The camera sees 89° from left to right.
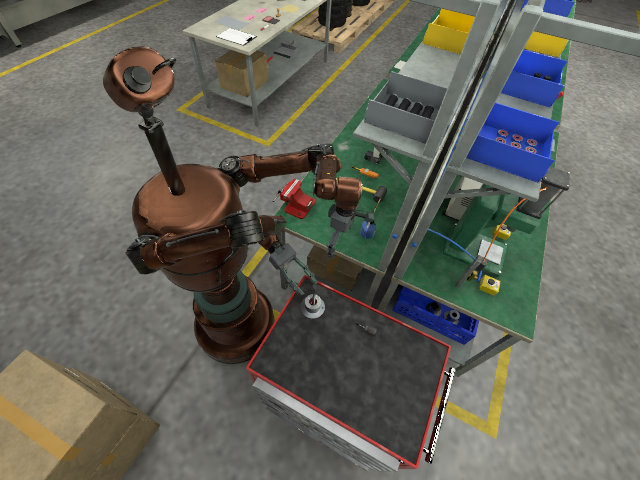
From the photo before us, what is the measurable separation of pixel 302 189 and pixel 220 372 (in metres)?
1.300

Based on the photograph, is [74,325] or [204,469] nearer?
[204,469]

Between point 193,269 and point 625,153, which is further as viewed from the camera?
point 625,153

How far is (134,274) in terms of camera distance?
2499mm

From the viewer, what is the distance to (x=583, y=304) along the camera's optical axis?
2.549m

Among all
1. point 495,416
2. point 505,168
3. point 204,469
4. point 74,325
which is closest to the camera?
point 505,168

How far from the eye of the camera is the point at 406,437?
1.132 m

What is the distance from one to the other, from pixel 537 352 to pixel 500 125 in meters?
1.892

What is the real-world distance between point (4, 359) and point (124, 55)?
7.878ft

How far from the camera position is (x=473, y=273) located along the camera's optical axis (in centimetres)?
152.8

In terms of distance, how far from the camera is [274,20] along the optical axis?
332.5 cm

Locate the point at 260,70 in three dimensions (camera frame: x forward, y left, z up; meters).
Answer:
(3.529, 0.646, 1.839)

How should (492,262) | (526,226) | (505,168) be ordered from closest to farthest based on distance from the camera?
(505,168)
(526,226)
(492,262)

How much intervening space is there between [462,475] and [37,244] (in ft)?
11.269

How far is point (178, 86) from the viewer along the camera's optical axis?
13.135 ft

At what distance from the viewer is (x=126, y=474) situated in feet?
5.886

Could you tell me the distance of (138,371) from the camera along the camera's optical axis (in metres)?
2.102

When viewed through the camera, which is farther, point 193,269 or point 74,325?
point 74,325

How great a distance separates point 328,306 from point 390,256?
0.400m

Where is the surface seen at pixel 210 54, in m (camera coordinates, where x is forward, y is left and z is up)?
(4.495, 1.513, 2.564)

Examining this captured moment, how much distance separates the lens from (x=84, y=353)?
7.048 feet

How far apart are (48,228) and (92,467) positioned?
2.060 metres

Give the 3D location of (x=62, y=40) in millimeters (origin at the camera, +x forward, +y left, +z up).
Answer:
(4508, 3569, 2765)
